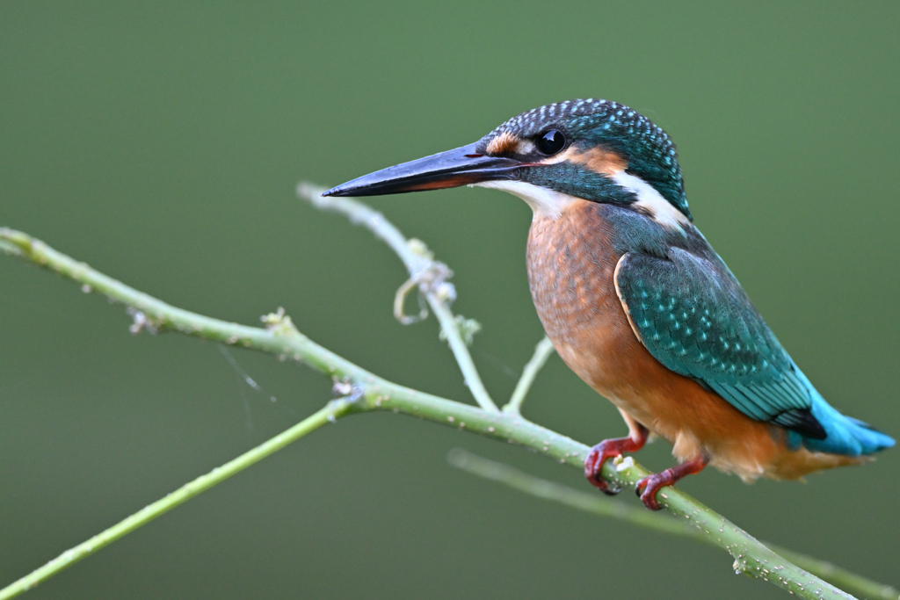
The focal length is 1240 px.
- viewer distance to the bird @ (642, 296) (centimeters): 27.0
